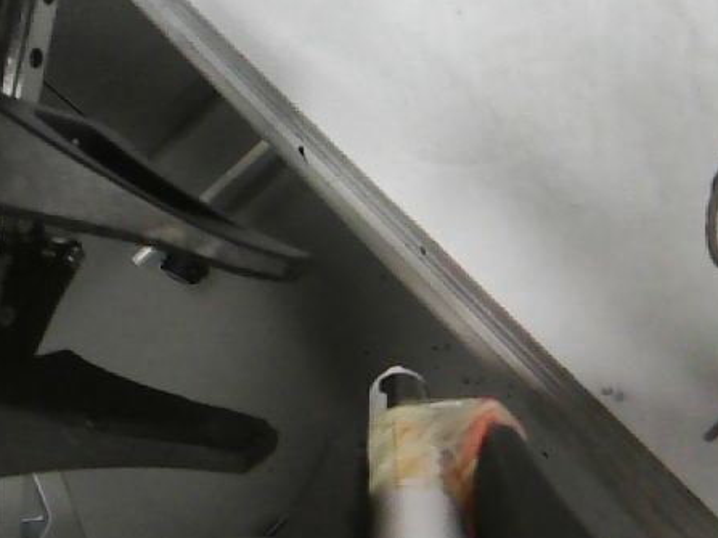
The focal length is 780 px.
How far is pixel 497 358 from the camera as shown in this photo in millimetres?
241

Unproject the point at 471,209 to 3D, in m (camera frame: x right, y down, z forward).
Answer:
(0.034, -0.018, 0.237)

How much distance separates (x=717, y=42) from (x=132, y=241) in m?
0.13

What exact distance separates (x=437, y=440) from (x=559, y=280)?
11.0 centimetres

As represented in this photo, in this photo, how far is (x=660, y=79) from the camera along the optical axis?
18.0 cm

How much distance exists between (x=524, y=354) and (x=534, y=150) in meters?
0.06

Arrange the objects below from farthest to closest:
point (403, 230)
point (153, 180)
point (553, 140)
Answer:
1. point (403, 230)
2. point (553, 140)
3. point (153, 180)

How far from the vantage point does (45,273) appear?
215mm

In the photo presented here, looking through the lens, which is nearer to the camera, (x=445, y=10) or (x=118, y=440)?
(x=118, y=440)

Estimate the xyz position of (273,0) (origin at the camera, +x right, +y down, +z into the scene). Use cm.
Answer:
(-2.9, -9.3, 27.9)

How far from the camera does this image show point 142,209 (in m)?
0.16

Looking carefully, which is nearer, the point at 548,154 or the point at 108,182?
the point at 108,182

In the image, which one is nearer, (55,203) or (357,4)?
(55,203)

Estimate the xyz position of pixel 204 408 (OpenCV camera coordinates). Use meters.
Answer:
(-0.035, 0.031, 0.180)

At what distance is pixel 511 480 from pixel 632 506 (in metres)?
0.14

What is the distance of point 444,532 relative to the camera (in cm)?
9.5

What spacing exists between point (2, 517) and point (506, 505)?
1.467ft

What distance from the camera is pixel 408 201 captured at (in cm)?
25.6

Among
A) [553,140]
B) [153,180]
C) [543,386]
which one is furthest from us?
[543,386]

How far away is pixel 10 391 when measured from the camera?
0.17m

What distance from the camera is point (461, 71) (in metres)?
0.22

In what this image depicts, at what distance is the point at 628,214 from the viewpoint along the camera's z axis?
19.7cm
